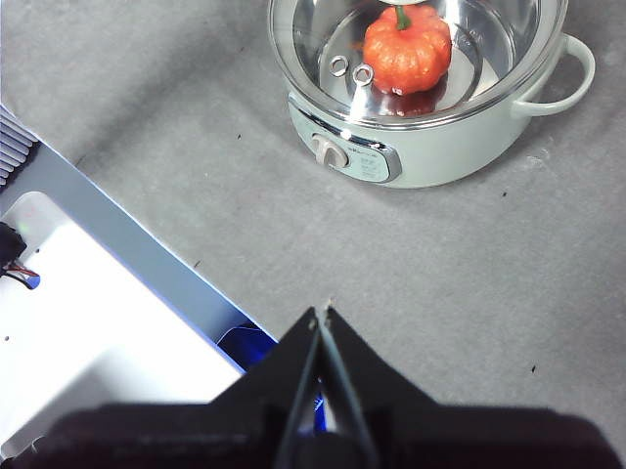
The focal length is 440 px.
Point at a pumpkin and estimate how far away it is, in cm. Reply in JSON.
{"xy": [408, 51], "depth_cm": 39.2}
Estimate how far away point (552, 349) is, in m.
0.388
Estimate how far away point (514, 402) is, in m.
0.382
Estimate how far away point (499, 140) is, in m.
0.386
